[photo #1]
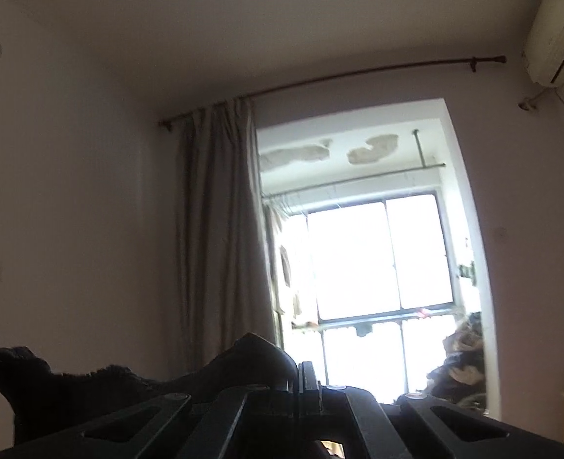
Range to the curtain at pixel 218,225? around 2.06m
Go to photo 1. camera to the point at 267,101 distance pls around 2.29m
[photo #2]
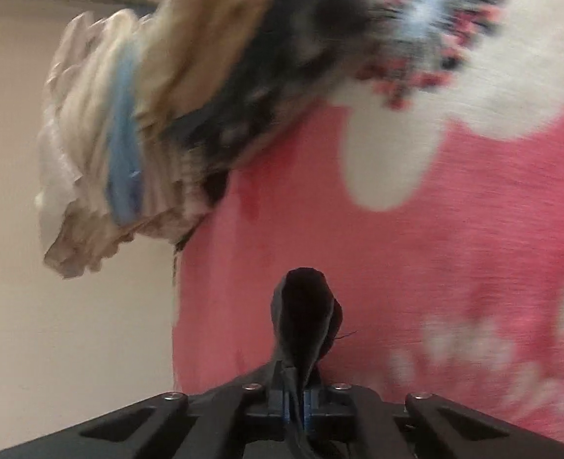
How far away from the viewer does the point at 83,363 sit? around 1.02m
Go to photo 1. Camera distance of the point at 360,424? around 0.07m
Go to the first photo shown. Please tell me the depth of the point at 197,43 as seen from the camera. around 1.88m
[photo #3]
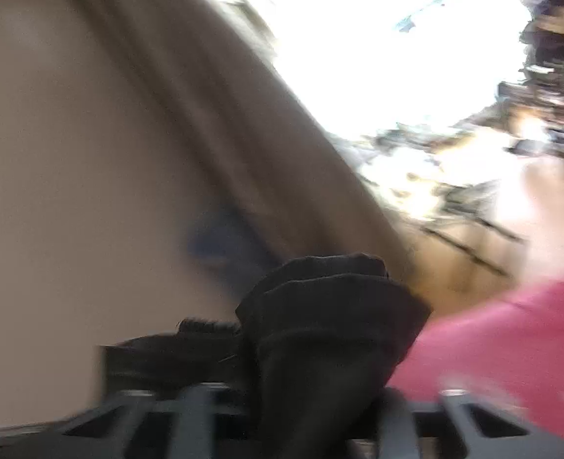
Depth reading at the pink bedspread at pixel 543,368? around 0.28m
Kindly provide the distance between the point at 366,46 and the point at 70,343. around 2.79m
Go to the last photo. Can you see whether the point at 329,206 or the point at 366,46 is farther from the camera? the point at 366,46
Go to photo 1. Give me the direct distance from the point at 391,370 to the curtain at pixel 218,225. around 2.06m
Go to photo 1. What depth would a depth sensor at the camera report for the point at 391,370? around 2.99m
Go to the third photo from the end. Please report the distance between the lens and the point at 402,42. around 1.93m
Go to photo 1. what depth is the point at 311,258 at around 3.50m
